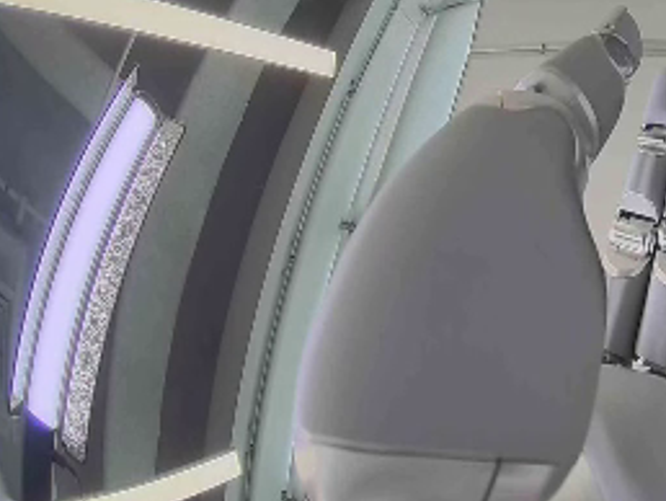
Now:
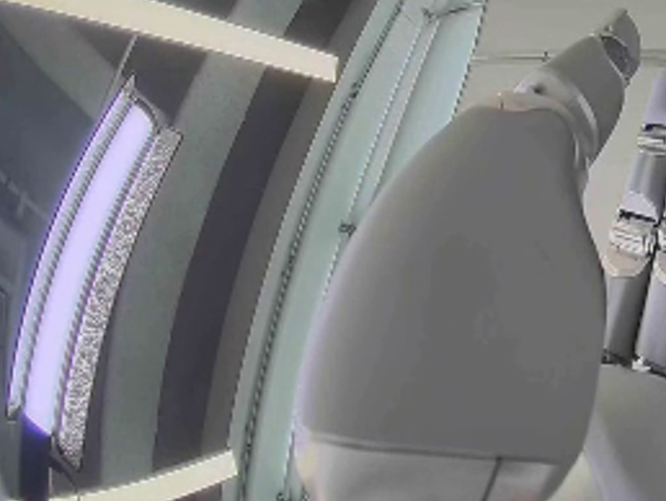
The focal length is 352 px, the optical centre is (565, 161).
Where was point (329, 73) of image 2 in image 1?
[327, 69]
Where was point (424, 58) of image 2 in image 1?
[422, 53]
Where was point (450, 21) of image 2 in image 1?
[447, 16]
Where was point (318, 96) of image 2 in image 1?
[317, 92]
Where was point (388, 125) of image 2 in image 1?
[387, 121]
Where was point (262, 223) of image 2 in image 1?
[262, 221]
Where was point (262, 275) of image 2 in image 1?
[263, 272]
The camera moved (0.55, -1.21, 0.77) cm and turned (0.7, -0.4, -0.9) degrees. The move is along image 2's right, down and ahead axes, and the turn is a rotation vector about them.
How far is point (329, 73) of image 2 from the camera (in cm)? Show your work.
Match in image 1: (327, 69)
Lens distortion: too large to triangulate
Depth by eye ≈ 123.1 cm
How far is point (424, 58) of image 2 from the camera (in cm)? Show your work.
Match in image 1: (422, 53)
Lens distortion: too large to triangulate
Depth by eye ≈ 187.9 cm
